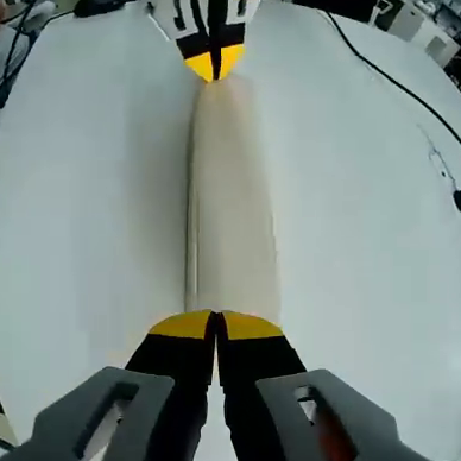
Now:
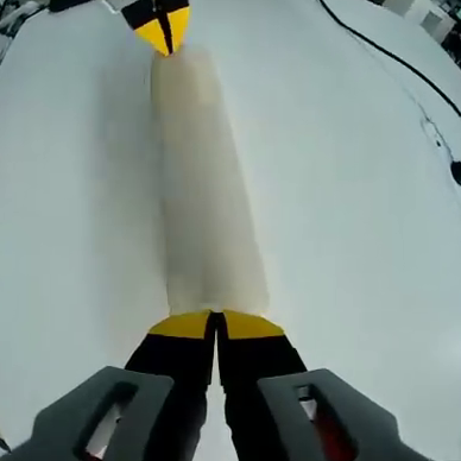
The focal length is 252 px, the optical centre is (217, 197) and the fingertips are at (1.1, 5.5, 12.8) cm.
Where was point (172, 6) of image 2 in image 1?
[227, 42]
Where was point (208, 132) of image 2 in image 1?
[247, 160]
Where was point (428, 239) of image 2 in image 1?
[429, 260]
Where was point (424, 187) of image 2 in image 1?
[428, 212]
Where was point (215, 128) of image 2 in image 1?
[253, 157]
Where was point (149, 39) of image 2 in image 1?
[193, 67]
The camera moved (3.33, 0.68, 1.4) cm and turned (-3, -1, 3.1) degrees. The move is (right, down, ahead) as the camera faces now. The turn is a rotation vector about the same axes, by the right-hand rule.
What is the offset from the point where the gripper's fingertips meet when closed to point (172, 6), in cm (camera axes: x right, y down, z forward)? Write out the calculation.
Match in image 1: (227, 42)
Lens distortion: too large to triangulate
Estimated depth ≈ 15.2 cm
Right of the camera ≈ -3.5 cm
Down from the camera ≈ -14.9 cm
Offset = (right, down, depth) − fingertips = (-3.5, -14.9, 15.2) − (1.1, 5.5, 12.8) = (-4.6, -20.4, 2.4) cm
Is that point where the fingertips would close? no
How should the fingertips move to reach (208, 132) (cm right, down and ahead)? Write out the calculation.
Match in image 1: (247, 160)
Lens distortion: small
With the camera's turn undone = (247, 160) rotated by (3, 1, -3.1) degrees = (249, 145)
Disparity in x = 249 − 208 = 41 px
Pixels from centre = 249 − 217 = 32 px
Depth = (focal length × move right − pixels from centre × move ahead) ÷ disparity = (252 × 3.33 − 32 × 1.4) ÷ 41 = (839.16 − 44.8) ÷ 41 = 794.36 ÷ 41 = 19.4 cm
Right of the camera = (x − centre x) × depth ÷ focal length = (208 − 217) × 19.4 ÷ 252 = -0.7 cm
Down from the camera = (y − centre y) × depth ÷ focal length = (132 − 197) × 19.4 ÷ 252 = -5.0 cm
Offset = (right, down, depth) − fingertips = (-0.7, -5.0, 19.4) − (1.1, 5.5, 12.8) = (-1.8, -10.5, 6.6) cm
Is that point where the fingertips would close? no
